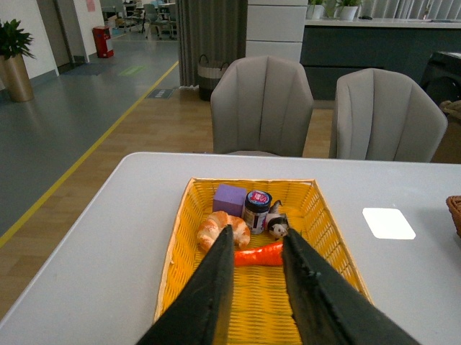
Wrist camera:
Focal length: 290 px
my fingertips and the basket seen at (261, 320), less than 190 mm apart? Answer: No.
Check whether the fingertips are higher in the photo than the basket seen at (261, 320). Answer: Yes.
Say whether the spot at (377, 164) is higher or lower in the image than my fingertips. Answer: Higher.
